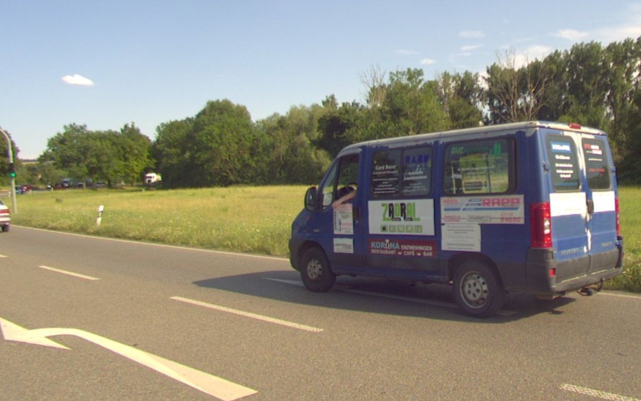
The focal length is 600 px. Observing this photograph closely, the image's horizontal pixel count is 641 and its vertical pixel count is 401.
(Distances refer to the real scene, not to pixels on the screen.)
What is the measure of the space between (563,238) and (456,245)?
132 centimetres

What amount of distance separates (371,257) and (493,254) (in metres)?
1.91

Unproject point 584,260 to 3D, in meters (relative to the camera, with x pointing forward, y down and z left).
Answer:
(5.59, 0.57, -2.59)

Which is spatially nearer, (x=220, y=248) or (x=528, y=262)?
(x=528, y=262)

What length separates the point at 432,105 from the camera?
229 feet

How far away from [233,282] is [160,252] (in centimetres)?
656

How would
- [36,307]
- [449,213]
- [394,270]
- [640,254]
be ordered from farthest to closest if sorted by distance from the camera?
1. [36,307]
2. [394,270]
3. [449,213]
4. [640,254]

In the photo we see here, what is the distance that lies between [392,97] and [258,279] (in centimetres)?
6700

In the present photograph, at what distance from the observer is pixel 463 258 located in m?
6.54

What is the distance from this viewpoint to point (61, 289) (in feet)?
33.3

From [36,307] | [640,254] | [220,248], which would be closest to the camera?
[640,254]

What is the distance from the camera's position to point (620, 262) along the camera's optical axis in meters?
5.14

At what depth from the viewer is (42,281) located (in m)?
11.2

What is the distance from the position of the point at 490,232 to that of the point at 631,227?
154cm

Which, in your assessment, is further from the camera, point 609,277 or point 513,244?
point 513,244

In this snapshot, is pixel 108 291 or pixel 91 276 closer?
pixel 108 291

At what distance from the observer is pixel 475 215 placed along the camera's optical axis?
6371 mm

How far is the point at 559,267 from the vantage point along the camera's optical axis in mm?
5891

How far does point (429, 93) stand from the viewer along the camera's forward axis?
2612 inches

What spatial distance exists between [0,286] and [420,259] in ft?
24.4

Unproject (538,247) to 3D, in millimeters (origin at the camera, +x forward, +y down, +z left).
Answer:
(5776, 458, -2189)

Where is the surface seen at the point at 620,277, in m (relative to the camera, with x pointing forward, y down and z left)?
(5.12, 0.69, -2.71)

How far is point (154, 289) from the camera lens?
9.59 meters
